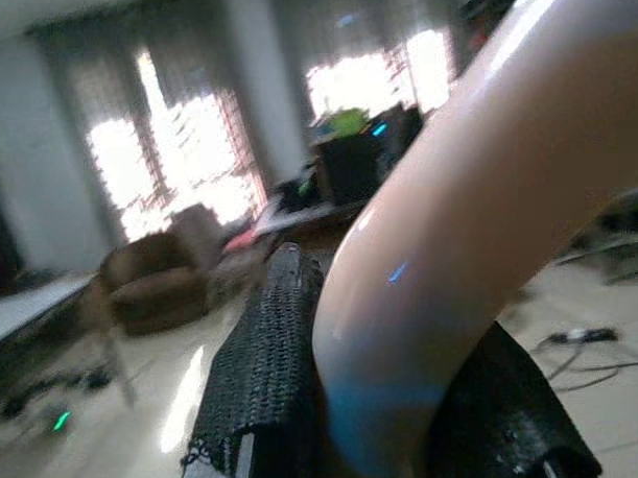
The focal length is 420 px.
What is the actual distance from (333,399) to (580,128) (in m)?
0.057

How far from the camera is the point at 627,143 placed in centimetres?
6.8

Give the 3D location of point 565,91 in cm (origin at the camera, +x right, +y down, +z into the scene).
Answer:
(3.9, -2.3, 6.6)

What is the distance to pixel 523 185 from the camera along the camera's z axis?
0.229 ft

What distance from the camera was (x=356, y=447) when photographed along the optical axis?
61 mm

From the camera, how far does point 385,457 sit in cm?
6.2

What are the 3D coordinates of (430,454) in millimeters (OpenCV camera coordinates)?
(16, 32, 62)

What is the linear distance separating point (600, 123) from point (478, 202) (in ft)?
0.073

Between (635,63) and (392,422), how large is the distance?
0.064 meters

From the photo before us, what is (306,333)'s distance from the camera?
0.210ft

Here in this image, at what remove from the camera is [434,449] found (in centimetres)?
6.1

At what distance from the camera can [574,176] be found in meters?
0.070

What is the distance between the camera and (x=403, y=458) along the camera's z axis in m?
0.062

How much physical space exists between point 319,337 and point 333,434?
14 millimetres

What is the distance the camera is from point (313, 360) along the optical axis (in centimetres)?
6.2

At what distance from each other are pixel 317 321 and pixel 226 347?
0.015m

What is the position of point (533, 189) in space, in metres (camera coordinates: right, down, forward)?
(0.035, -0.008, 0.070)
